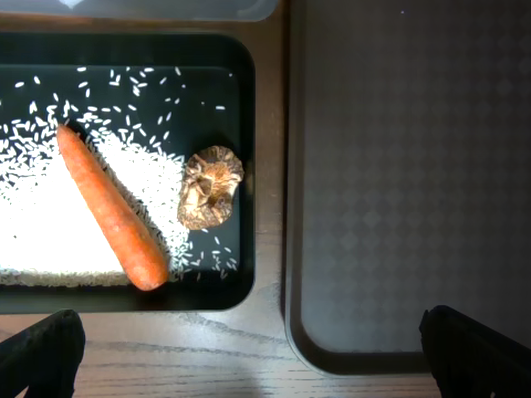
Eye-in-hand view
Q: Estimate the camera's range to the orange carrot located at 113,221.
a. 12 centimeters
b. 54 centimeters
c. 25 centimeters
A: c
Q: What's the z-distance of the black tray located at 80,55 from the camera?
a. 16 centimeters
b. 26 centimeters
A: b
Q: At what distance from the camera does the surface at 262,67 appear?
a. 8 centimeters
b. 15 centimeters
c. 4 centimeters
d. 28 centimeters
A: d
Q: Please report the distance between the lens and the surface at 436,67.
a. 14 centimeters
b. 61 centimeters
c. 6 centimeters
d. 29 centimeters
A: d
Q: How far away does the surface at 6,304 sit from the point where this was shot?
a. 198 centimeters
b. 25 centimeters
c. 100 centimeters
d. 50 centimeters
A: b
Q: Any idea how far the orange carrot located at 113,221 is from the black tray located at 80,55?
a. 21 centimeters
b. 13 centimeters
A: b
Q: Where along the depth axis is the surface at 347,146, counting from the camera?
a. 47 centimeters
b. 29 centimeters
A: b
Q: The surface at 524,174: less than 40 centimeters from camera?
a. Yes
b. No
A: a
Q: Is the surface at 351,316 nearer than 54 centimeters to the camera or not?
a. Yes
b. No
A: a
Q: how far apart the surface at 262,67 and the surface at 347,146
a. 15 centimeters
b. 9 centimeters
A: b
